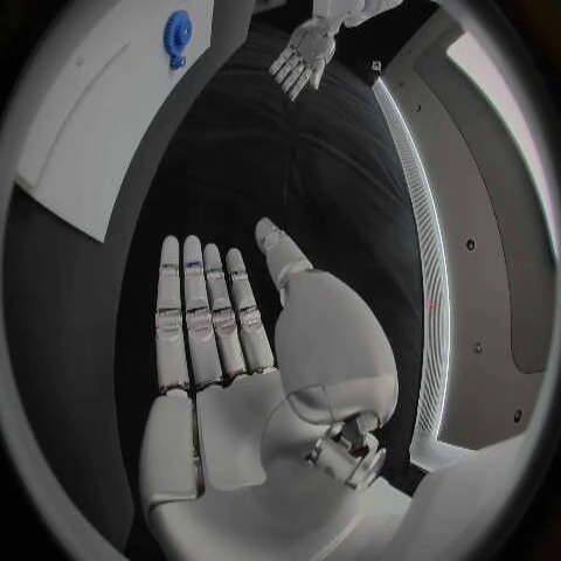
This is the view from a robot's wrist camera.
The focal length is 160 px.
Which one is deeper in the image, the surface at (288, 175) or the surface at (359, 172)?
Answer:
the surface at (359, 172)
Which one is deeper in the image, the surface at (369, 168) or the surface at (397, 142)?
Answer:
the surface at (397, 142)
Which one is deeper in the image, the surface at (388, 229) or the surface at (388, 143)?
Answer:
the surface at (388, 143)
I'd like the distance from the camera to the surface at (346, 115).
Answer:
109.8 centimetres
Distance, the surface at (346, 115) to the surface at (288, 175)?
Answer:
109.3 centimetres
